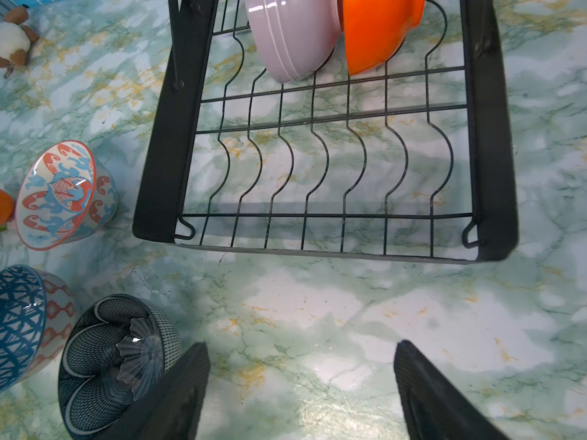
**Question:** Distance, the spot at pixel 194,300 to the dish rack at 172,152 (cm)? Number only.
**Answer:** 14.8

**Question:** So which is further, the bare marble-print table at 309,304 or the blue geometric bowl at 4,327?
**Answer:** blue geometric bowl

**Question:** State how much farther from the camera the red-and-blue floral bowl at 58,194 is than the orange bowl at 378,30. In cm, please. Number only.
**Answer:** 13.5

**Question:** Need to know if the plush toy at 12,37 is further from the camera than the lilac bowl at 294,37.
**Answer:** yes

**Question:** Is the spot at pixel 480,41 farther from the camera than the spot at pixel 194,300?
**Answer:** no

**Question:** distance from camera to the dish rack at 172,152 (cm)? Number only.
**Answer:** 25.5

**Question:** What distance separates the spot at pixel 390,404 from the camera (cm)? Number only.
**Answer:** 20.3

